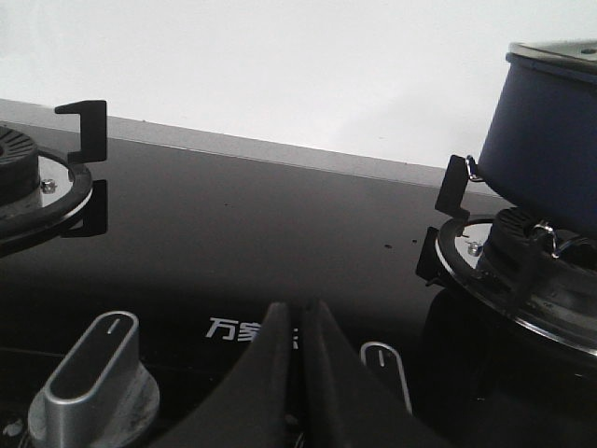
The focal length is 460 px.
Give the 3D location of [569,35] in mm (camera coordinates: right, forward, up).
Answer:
(300, 514, 188)

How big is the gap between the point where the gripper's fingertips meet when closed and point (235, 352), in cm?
11.1

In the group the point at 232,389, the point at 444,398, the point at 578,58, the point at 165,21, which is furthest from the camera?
the point at 165,21

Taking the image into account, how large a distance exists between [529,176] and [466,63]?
29.7 centimetres

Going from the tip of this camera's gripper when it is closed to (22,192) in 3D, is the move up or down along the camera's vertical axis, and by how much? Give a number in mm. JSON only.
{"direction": "up", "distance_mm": 41}

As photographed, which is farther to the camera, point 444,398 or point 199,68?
point 199,68

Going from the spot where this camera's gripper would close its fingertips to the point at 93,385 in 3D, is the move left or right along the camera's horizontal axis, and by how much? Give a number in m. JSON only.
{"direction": "left", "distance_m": 0.062}

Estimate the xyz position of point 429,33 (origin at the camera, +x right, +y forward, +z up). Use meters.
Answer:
(0.143, 0.508, 0.189)

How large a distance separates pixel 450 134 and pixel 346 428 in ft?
1.743

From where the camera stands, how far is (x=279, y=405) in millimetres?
71

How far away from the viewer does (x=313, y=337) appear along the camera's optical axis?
9.4 centimetres

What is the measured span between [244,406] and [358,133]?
50.3 cm

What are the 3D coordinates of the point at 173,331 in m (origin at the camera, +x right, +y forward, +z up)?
(-0.061, 0.224, -0.061)

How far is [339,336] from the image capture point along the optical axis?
9.5cm

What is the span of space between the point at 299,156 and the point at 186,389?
354 millimetres

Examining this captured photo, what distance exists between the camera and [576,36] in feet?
1.685

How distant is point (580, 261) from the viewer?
274 millimetres

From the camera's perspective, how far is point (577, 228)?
0.822 feet

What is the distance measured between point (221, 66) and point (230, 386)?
48.5cm

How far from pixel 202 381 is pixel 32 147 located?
0.709 ft

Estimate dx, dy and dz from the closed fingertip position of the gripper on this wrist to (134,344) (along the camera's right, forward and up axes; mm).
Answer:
(-58, 50, -17)

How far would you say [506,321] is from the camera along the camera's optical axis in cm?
27.8

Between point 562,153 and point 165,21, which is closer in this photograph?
point 562,153

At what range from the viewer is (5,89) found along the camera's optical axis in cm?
52.7

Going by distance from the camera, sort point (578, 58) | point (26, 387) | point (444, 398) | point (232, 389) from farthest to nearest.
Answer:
point (578, 58) → point (444, 398) → point (26, 387) → point (232, 389)

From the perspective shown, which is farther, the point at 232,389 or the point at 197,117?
the point at 197,117

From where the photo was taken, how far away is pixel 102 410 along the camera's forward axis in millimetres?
145
